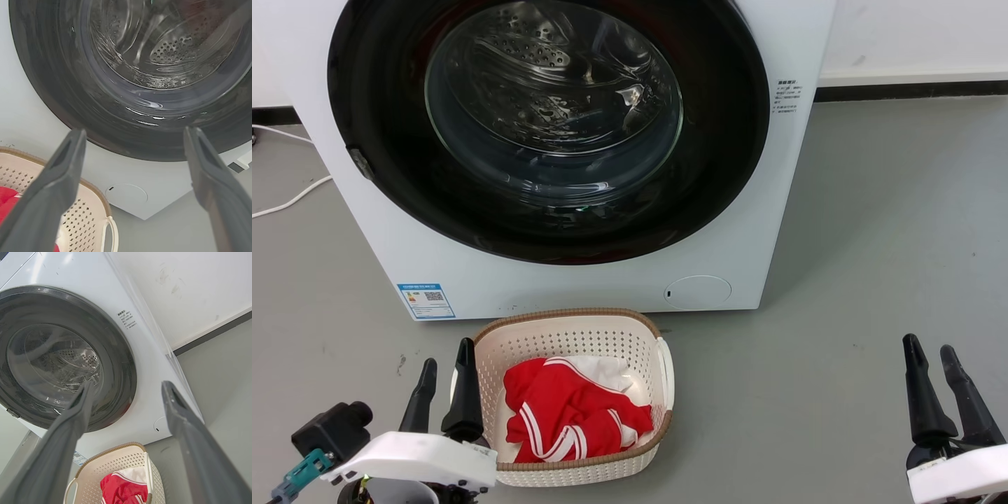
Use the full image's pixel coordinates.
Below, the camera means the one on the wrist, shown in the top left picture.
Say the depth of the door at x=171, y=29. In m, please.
0.437 meters
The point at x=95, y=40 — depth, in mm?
454 millimeters
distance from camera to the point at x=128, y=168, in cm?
60.7 centimeters
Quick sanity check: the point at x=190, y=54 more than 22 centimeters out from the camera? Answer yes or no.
Yes
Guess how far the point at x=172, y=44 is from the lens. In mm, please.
455 millimeters
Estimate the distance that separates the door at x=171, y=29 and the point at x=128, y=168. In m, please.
0.333 meters
